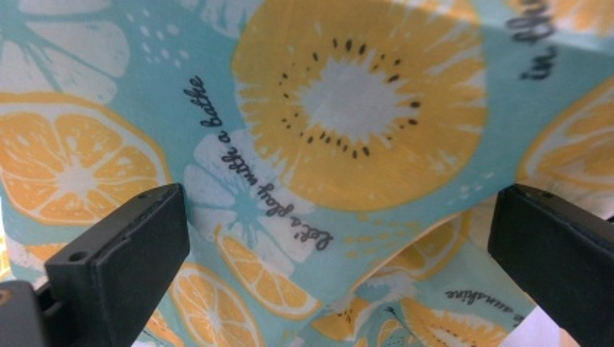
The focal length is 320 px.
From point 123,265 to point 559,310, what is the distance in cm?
9.1

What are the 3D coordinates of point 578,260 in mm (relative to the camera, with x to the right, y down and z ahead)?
(53, 17, 61)

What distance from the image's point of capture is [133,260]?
0.066 meters

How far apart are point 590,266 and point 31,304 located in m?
0.098

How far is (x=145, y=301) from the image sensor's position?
0.234 feet

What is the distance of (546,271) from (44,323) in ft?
0.314

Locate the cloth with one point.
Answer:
(319, 145)

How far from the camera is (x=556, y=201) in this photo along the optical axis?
74mm

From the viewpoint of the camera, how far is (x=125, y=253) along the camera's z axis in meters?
0.063

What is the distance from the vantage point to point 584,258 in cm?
6.0

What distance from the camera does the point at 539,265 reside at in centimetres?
7.1

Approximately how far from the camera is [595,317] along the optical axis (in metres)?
0.060

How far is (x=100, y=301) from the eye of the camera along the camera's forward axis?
5.5 cm

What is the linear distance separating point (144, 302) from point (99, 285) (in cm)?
1.8

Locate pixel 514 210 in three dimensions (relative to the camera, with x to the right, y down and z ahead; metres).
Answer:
(0.052, 0.009, 0.078)
